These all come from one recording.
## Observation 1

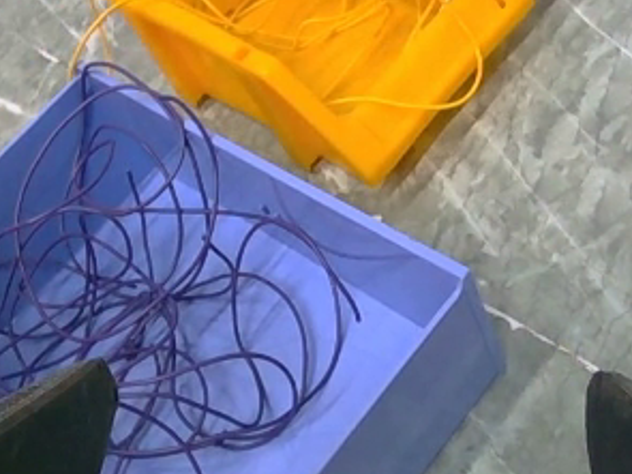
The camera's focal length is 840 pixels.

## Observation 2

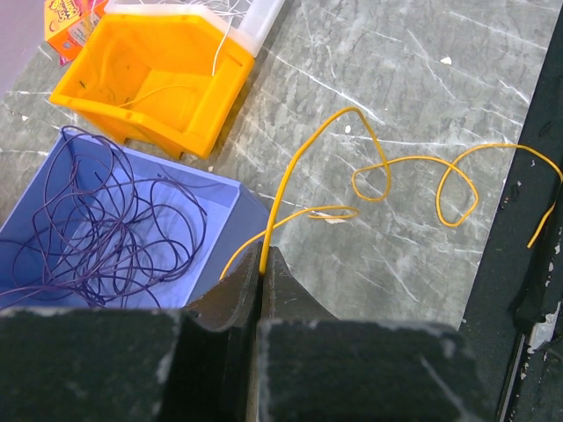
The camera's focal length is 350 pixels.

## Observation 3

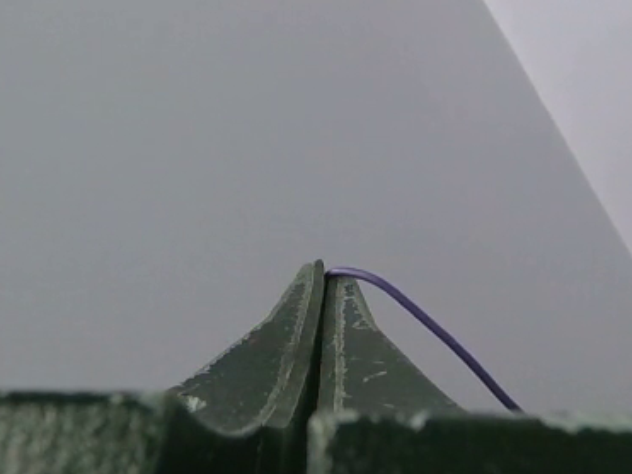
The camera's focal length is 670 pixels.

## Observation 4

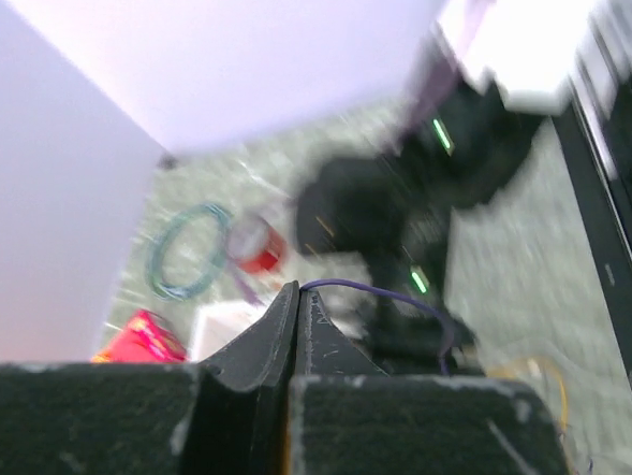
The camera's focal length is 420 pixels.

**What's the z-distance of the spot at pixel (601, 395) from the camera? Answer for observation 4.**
Around 36.3 cm

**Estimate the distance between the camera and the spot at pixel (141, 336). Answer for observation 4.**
Around 59.0 cm

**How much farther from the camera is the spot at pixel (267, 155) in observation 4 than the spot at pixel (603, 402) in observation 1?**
60.0 cm

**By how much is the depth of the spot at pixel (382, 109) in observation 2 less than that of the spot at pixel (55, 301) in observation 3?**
30.3 cm

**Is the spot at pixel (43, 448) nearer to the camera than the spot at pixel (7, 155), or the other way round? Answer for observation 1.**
The spot at pixel (43, 448)

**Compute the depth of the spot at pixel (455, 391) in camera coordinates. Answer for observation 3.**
Around 76.2 cm

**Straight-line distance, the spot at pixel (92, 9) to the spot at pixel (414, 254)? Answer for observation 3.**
Around 42.4 cm

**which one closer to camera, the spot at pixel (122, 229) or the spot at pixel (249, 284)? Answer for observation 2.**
The spot at pixel (249, 284)

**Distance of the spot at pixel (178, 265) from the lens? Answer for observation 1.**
Around 40.4 cm

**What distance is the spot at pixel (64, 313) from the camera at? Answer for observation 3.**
Around 61.8 cm

